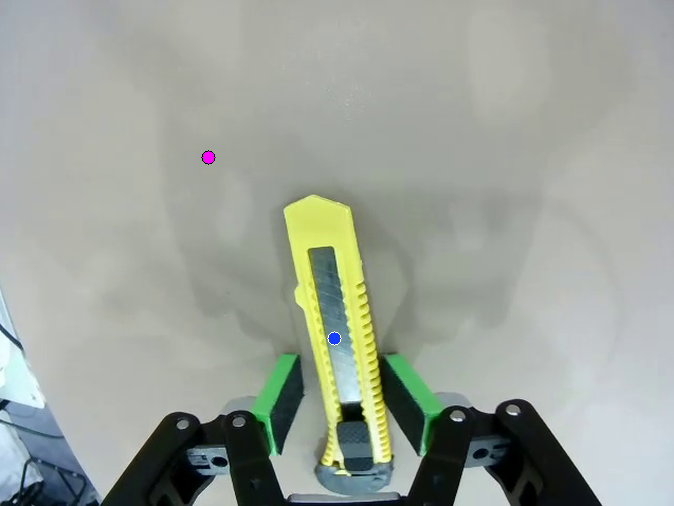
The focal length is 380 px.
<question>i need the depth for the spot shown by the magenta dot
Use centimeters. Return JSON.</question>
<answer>{"estimate_cm": 13.3}</answer>
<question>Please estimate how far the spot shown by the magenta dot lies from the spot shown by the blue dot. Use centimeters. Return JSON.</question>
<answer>{"estimate_cm": 8.2}</answer>
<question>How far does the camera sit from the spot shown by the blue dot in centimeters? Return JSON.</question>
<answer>{"estimate_cm": 14.0}</answer>
